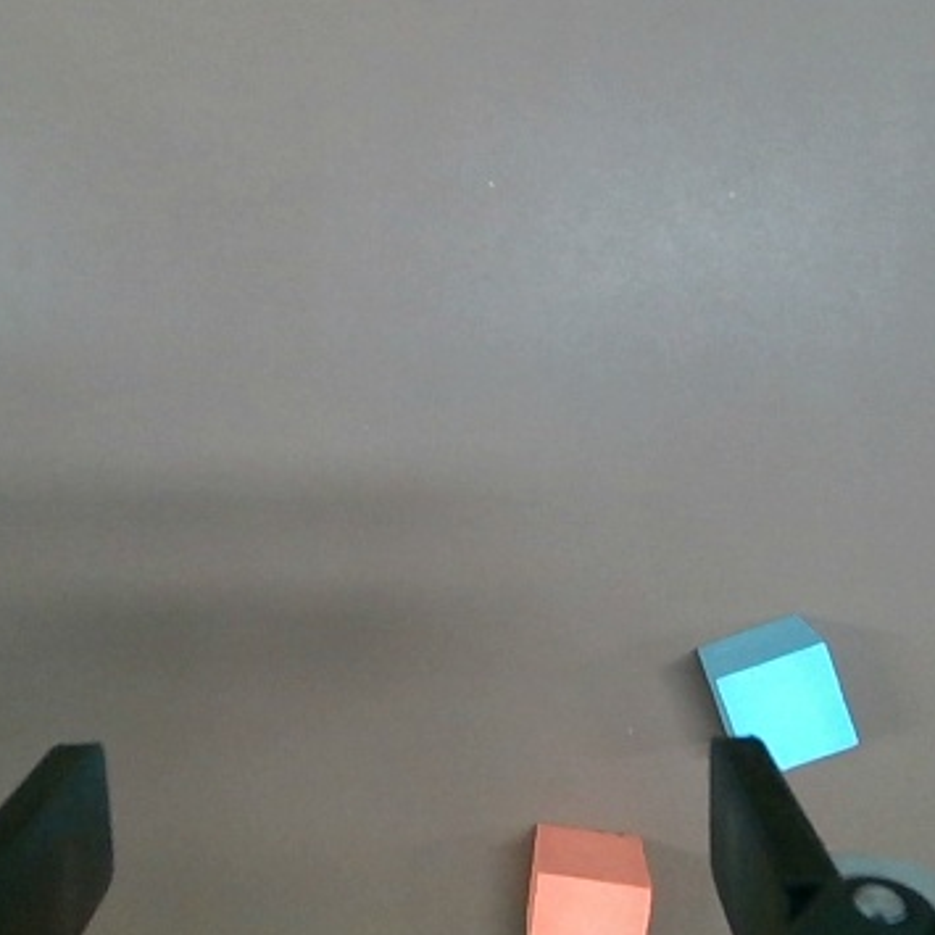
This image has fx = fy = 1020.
- distance left right from fingers to the orange block near [588, 896]? Give it in metres. Roughly is fine. Answer in a sentence.
- Seen from the wrist camera, the orange block near [588, 896] is offset from the fingertips by 0.07 m to the right.
- Which way in the onboard image, up or down, gets the tool pointing at the orange block near [588, 896]? Answer in a sentence.
- From the wrist cam's viewpoint, getting the tool on the orange block near [588, 896] means going down.
- How far are the pincers' tips from the cyan block near [770, 672]? Give it in metres. Roughly is fine. Reply in plain English.
- Distance from the fingertips to the cyan block near [770, 672]: 0.42 m.
- How far does the hand need to go straight ahead to be even with the orange block near [588, 896]? Give it in metres. Roughly is fine. Answer in a sentence.
- Only counting the approach direction, the orange block near [588, 896] is forward of the fingertip plane by 0.36 m.
